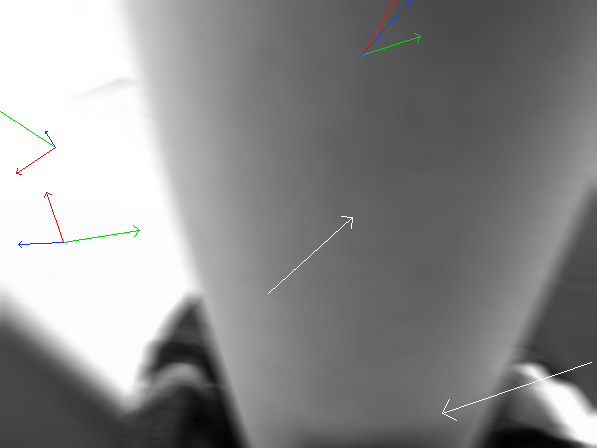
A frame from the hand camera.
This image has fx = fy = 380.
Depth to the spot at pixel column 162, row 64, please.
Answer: The spot at pixel column 162, row 64 lies at roughly 43 millimeters from the camera.
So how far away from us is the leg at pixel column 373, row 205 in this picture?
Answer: The depth of the leg at pixel column 373, row 205 is 40 millimeters.
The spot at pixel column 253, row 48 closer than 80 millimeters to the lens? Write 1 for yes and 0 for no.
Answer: 1
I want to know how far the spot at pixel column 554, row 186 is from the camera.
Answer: The camera is separated from the spot at pixel column 554, row 186 by 43 millimeters.
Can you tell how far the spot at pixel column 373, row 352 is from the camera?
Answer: Relative to the camera, the spot at pixel column 373, row 352 sits at a depth of 53 millimeters.
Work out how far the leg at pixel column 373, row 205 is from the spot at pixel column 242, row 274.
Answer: As the crow flies, the leg at pixel column 373, row 205 to the spot at pixel column 242, row 274 is 19 millimeters.
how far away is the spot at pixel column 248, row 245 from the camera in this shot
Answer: The spot at pixel column 248, row 245 lies at roughly 45 millimeters from the camera.
